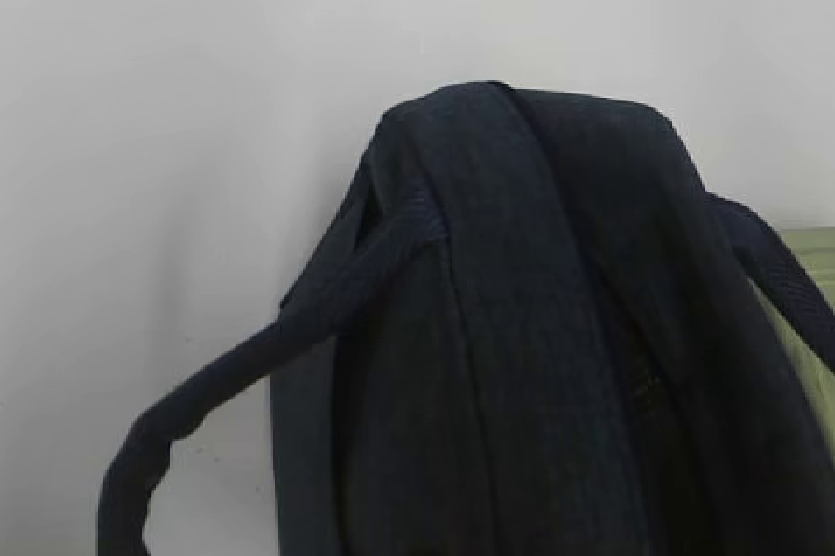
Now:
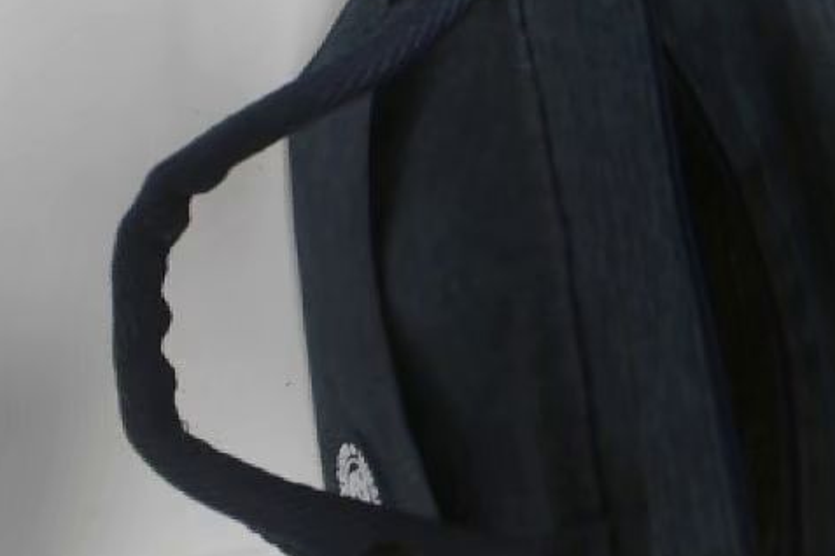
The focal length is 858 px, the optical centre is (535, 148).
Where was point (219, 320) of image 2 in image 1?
[199, 550]
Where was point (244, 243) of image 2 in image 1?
[226, 468]
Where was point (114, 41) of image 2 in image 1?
[113, 273]
